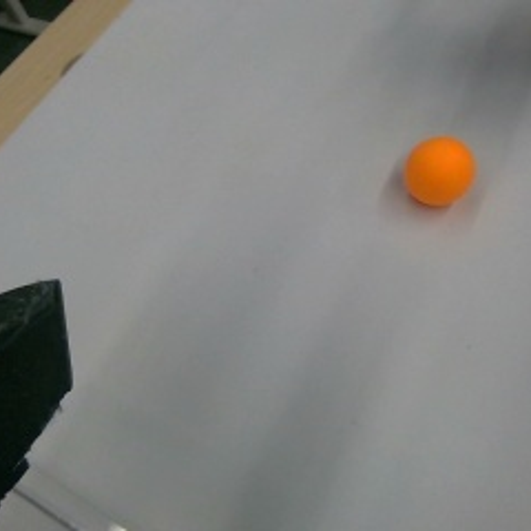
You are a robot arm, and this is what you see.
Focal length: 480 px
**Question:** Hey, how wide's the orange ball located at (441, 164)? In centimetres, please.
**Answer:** 3.8 cm.

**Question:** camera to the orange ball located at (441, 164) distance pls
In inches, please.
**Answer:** 10.7 in.

